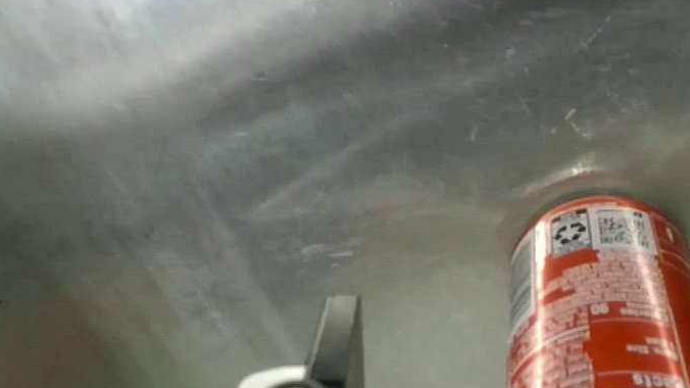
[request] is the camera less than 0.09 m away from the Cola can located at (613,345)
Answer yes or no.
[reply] No.
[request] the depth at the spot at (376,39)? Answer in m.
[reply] Approx. 0.211 m.
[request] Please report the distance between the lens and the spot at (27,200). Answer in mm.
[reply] Approx. 231 mm.
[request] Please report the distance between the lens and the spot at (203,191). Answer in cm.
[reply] Approx. 24.2 cm.
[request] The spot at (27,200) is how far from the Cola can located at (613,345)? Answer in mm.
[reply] Approx. 171 mm.
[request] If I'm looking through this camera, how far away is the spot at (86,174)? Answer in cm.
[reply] Approx. 23.9 cm.
